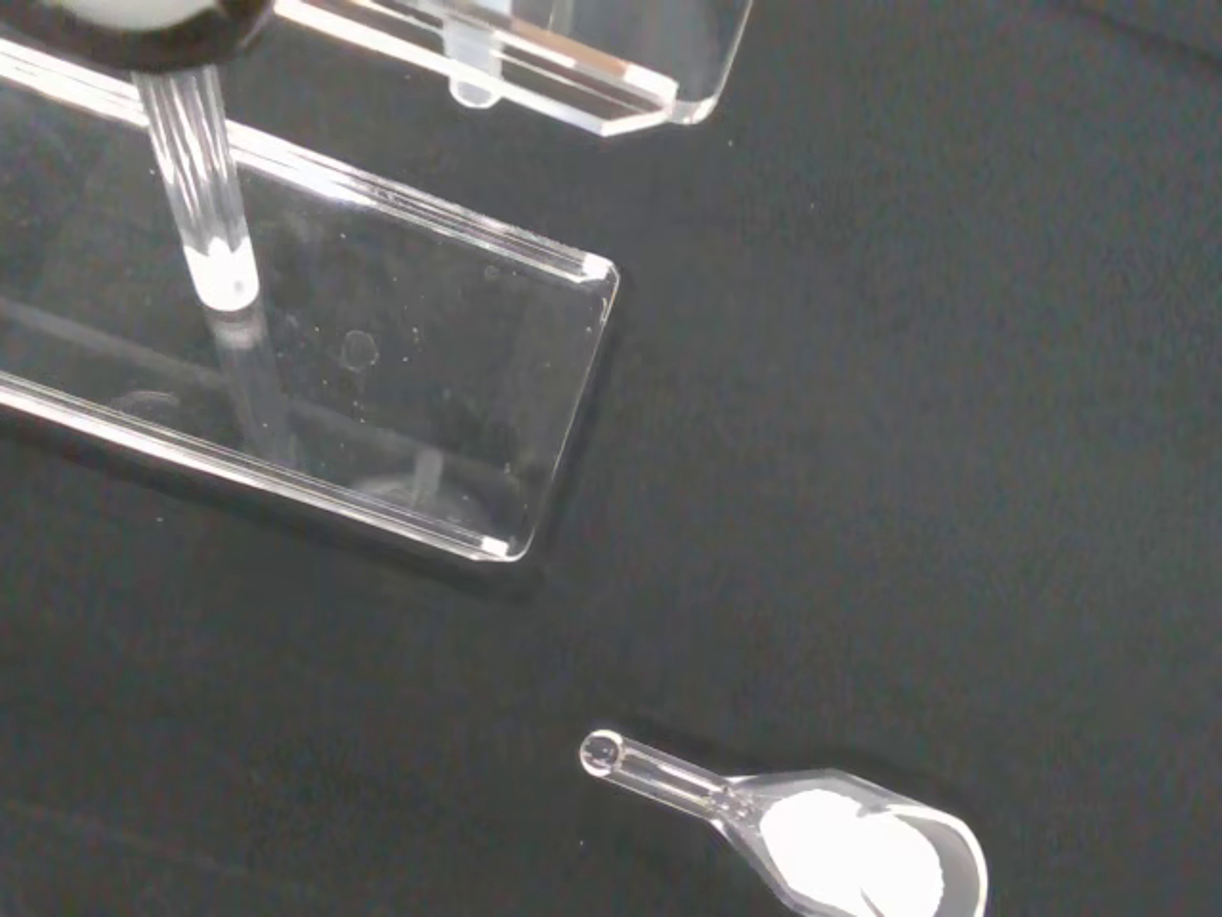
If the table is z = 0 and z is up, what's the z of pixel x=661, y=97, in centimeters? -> About 18.5 cm.
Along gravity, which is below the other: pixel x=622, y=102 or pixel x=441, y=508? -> Pixel x=441, y=508.
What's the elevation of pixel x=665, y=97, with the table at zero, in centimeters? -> About 18.5 cm.
